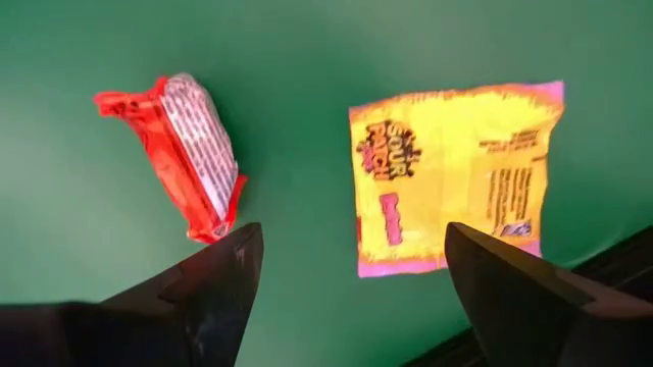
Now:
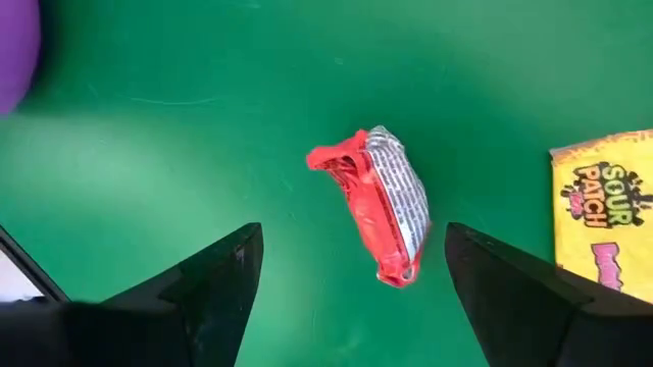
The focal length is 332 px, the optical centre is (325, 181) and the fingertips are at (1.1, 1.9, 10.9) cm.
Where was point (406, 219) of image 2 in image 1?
[207, 172]
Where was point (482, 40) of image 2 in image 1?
out of view
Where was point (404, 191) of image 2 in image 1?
[203, 141]
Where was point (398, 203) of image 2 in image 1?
[196, 154]
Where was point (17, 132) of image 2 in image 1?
out of view
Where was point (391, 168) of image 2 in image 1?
[188, 117]
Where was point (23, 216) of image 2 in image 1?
out of view
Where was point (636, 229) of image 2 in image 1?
[409, 180]
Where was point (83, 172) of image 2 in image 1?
out of view
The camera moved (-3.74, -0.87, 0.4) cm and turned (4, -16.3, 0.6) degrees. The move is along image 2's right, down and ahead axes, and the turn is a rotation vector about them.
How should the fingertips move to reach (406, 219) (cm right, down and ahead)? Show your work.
In image 1: (207, 172)
Lens distortion: small
Without the rotation = (207, 172) rotated by (-4, 16.3, -0.6) degrees = (306, 196)
Disparity in x = 306 - 406 = -100 px
Pixels from centre = 306 - 325 = -19 px
Depth = (focal length · move right - pixels from centre · move ahead) / disparity = (332 · (-3.74) - (-19) · 0.4) / (-100) = (-1241.68 - (-7.6)) / (-100) = -1234.08 / (-100) = 12.3 cm
Right of the camera = (x - centre x) · depth / focal length = (406 - 325) · 12.3 / 332 = 3.0 cm
Down from the camera = (y - centre y) · depth / focal length = (219 - 181) · 12.3 / 332 = 1.4 cm
Offset = (right, down, depth) - fingertips = (3.0, 1.4, 12.3) - (1.1, 1.9, 10.9) = (1.9, -0.5, 1.4) cm
Is that point where the fingertips would close? maybe
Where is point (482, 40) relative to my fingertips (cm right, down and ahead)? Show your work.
In image 1: out of view, so can't triangulate
Estimated depth ≈ 11.7 cm
Right of the camera = (x - centre x) · depth / focal length = (482 - 325) · 11.7 / 332 = 5.5 cm
Down from the camera = (y - centre y) · depth / focal length = (40 - 181) · 11.7 / 332 = -5.0 cm
Offset = (right, down, depth) - fingertips = (5.5, -5.0, 11.7) - (1.1, 1.9, 10.9) = (4.4, -6.9, 0.8) cm
Is that point where the fingertips would close? no
